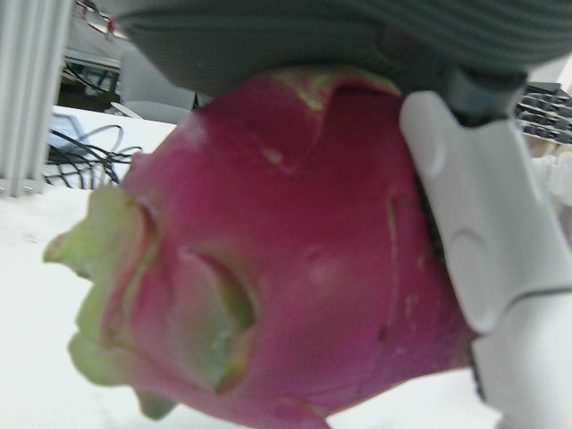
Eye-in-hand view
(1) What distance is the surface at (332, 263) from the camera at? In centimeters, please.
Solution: 7.5 cm.
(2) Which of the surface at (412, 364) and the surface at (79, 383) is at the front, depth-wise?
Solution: The surface at (412, 364).
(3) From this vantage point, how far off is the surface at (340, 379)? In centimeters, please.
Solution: 8.3 cm.
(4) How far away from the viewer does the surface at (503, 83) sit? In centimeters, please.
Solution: 7.4 cm.
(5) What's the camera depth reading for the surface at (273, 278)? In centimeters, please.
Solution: 7.5 cm.
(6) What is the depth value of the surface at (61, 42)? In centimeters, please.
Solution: 48.3 cm.
